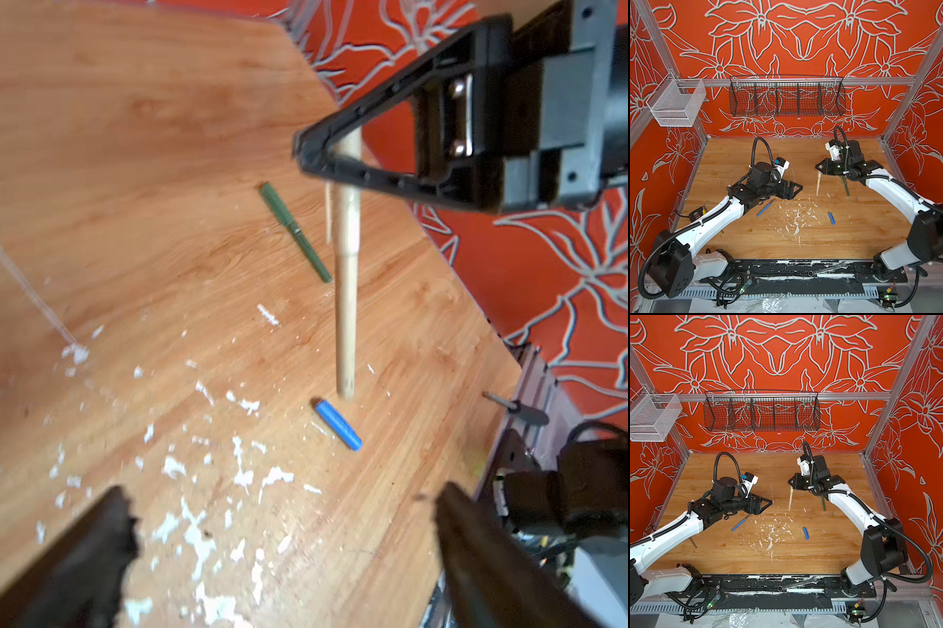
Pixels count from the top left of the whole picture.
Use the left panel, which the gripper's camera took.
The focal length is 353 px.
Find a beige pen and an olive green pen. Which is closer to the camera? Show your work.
Beige pen: at (346, 304), depth ~ 19.0 cm
Olive green pen: at (296, 233), depth ~ 42.7 cm
Compare the depths: 19.0 < 42.7
Answer: beige pen
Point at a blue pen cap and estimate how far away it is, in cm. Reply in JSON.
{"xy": [338, 424], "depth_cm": 34.4}
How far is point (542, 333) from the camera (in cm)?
62.7
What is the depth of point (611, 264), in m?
0.53
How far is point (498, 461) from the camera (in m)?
0.45
